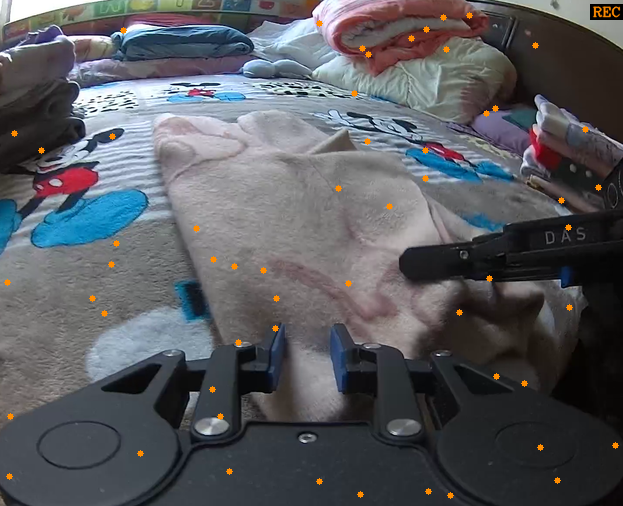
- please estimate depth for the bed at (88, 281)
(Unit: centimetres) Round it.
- 17 cm
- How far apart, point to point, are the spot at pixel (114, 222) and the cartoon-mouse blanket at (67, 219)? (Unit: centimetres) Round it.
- 5 cm
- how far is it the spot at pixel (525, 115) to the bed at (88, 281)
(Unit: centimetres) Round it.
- 103 cm
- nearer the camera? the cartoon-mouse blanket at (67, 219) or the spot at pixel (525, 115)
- The cartoon-mouse blanket at (67, 219)
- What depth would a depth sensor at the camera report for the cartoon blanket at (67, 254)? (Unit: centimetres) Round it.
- 19 cm
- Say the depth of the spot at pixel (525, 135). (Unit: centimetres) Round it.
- 69 cm
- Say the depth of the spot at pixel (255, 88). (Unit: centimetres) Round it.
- 81 cm
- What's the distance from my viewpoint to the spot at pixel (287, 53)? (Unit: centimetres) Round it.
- 119 cm
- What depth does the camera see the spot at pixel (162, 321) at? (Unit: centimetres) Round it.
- 16 cm
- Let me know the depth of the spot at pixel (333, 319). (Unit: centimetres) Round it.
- 16 cm
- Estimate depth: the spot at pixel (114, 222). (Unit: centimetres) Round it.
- 23 cm
